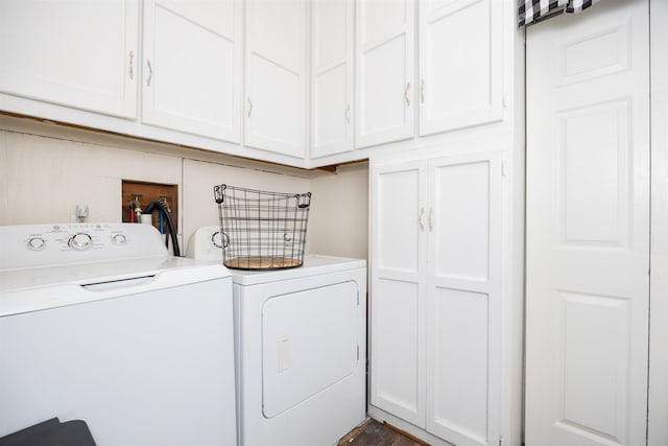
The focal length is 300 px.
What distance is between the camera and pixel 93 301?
84cm

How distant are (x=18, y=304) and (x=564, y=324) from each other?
200 centimetres

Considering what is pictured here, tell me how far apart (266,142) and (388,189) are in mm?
789

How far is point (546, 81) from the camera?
1482 millimetres

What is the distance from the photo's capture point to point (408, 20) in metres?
1.58

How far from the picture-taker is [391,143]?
169cm

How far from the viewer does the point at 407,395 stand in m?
1.65

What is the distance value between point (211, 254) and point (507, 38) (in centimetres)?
179

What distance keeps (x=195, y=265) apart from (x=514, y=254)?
136 cm

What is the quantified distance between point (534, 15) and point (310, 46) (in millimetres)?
1310

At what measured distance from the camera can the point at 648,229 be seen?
124cm

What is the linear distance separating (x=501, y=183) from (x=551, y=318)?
28.1 inches

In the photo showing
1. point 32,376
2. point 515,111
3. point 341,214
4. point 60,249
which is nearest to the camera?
point 32,376

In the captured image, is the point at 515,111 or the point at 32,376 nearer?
the point at 32,376

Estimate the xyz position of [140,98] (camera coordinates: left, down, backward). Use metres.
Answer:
(0.85, -0.55, -1.34)

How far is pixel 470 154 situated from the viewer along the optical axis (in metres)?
1.41

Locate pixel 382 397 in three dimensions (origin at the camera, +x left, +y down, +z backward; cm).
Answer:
(-28, 101, -175)

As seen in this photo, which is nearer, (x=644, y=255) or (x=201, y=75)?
(x=644, y=255)

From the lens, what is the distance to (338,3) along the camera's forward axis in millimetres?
1913

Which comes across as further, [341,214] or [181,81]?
[341,214]

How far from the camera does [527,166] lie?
5.05 ft

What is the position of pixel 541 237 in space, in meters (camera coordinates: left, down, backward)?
(-1.02, 0.07, -1.49)

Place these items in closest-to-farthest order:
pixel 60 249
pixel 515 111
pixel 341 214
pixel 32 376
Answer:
pixel 32 376
pixel 60 249
pixel 515 111
pixel 341 214
